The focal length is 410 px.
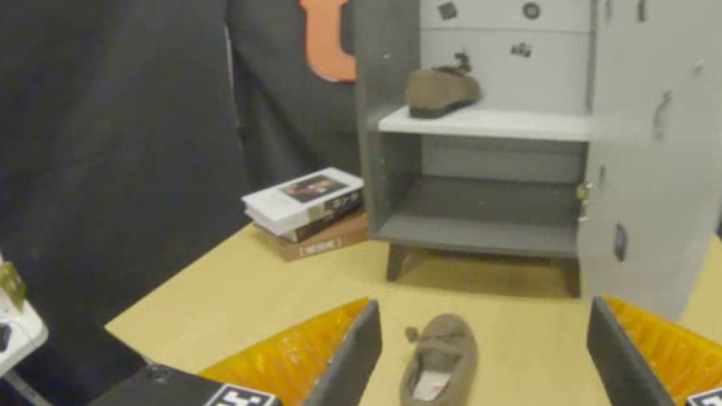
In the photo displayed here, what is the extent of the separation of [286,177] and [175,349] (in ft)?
2.680

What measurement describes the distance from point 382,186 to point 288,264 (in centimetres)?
30.3

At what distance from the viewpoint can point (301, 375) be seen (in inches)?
4.43

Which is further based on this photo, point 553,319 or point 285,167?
point 285,167

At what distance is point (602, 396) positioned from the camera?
16.32 inches

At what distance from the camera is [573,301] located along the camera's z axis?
2.062 ft

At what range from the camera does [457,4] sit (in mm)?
709

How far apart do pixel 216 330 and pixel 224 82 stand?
0.867 m

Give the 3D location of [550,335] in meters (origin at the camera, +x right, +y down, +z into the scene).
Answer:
(0.276, 0.251, 0.559)

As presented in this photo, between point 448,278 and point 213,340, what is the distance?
45.9 cm

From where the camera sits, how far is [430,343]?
1.694 ft

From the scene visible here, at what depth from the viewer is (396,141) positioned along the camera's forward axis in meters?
0.744

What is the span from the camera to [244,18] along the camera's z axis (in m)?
1.119

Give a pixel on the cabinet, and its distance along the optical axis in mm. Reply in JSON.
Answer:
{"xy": [482, 27], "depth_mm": 711}

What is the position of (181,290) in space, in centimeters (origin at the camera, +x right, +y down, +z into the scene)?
(-38.0, 21.1, 75.8)

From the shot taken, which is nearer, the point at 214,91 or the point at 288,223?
the point at 288,223

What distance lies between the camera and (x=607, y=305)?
0.423 feet

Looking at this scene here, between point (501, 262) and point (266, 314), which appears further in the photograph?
point (501, 262)
